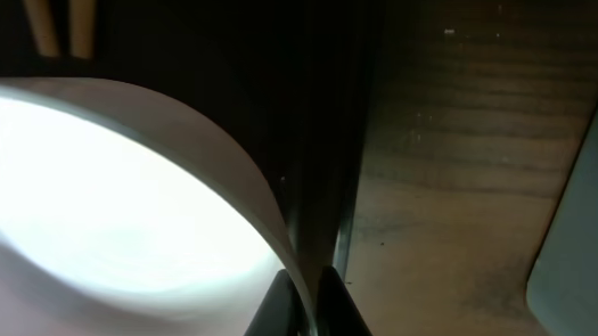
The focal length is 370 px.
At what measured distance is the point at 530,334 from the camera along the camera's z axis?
15.1 cm

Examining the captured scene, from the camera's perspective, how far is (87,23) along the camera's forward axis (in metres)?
0.091

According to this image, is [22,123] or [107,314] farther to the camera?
[107,314]

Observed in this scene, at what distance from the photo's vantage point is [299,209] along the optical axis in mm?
120

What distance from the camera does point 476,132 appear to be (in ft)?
0.358

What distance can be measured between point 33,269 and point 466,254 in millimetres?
158

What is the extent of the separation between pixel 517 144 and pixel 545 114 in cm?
1.1

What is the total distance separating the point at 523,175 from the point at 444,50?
0.050 metres

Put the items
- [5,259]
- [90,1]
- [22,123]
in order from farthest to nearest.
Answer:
[5,259] → [22,123] → [90,1]

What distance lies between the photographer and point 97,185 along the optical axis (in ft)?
0.399

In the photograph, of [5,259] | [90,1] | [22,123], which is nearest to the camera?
[90,1]

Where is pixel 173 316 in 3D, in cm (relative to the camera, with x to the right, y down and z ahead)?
(-4.9, 5.7, 14.4)

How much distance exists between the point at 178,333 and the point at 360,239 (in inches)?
3.14

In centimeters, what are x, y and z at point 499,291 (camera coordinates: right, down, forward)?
(7.6, 4.7, 14.0)

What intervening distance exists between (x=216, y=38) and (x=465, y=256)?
0.360 feet

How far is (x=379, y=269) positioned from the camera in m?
0.133

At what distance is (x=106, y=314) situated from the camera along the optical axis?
14.3 centimetres

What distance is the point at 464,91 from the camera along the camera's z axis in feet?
0.340

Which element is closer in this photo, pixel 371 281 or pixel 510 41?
pixel 510 41

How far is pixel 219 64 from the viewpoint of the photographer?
0.097 metres

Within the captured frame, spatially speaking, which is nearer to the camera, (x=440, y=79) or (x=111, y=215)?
(x=440, y=79)

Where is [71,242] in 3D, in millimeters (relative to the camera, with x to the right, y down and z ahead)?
(-82, 27, 133)

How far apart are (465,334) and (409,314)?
2.8cm
